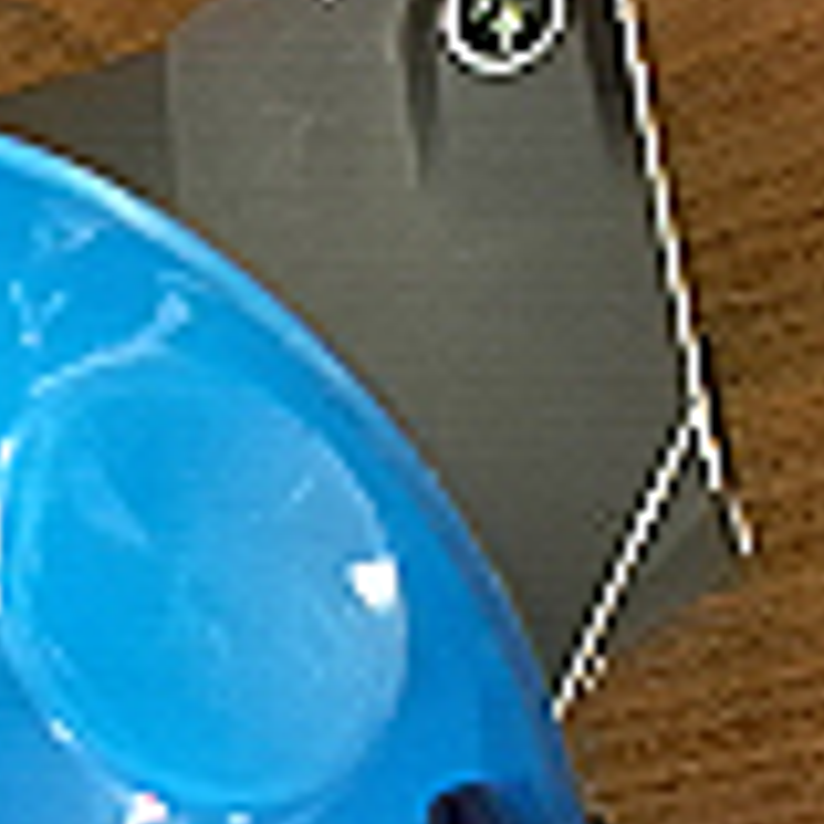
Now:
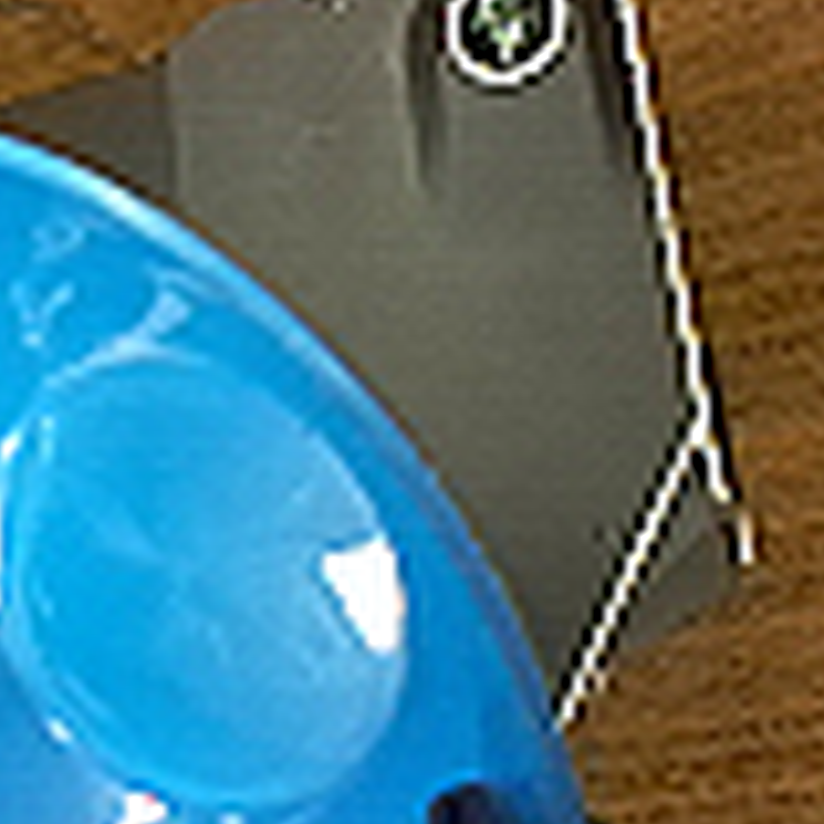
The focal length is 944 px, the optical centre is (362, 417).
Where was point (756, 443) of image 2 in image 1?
[748, 408]
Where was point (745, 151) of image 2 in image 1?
[721, 118]
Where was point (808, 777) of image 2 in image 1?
[819, 736]
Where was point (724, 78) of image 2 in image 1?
[699, 46]
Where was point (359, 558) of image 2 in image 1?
hidden
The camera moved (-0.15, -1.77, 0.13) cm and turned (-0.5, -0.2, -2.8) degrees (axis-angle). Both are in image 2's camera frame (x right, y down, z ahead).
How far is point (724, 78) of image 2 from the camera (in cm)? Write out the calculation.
Match in image 1: (699, 46)
Lens distortion: small
Without the rotation = (699, 46) rotated by (0.5, 0.2, 2.8) degrees = (722, 53)
Parallax in y = 53 - 78 = -25 px
Pixels from centre = 53 - 417 = -364 px
Depth = (focal length * move down - pixels from centre * move ahead) / parallax = (944 * (-1.77) - (-364) * 0.13) / (-25) = (-1670.88 - (-47.32)) / (-25) = -1623.56 / (-25) = 64.9 cm
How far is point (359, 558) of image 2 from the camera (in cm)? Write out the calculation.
Match in image 1: hidden, so can't triangulate
Depth: about 16.3 cm
